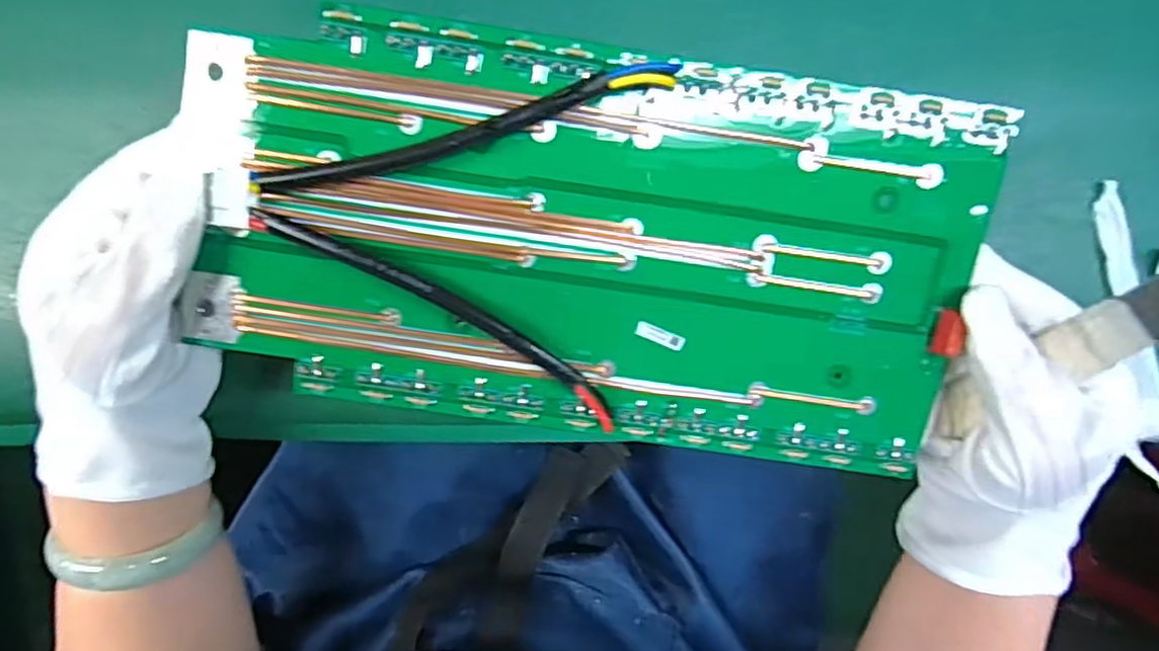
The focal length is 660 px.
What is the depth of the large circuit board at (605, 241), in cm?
24.1
